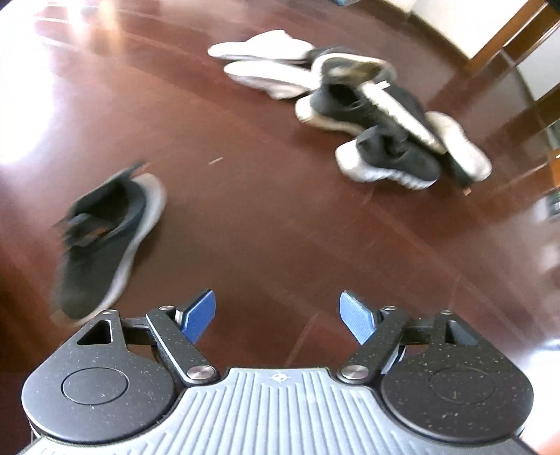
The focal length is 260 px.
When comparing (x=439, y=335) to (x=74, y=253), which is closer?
(x=439, y=335)

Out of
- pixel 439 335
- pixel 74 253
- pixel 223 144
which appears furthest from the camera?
pixel 223 144

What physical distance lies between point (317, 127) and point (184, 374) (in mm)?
532

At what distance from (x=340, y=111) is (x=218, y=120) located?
234mm

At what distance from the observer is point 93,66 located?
45.0 cm

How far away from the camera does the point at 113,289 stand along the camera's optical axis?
1.108ft

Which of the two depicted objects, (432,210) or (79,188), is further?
(432,210)

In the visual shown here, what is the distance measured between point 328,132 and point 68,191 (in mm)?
533

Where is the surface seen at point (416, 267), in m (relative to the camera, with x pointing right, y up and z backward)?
(0.275, -0.070, -0.471)

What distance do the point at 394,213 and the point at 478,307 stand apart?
330 millimetres

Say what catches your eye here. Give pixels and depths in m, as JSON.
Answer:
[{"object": "white sole", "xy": [133, 248], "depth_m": 0.356}]

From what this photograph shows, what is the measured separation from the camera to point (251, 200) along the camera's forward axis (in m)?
0.439

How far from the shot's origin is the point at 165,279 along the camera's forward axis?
0.372 meters

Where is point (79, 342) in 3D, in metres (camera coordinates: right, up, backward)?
(-0.066, -0.037, -0.064)

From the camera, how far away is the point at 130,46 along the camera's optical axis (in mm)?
488

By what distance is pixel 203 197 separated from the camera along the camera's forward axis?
423 millimetres

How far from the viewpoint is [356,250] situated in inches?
17.82

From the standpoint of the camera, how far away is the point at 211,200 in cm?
42.5
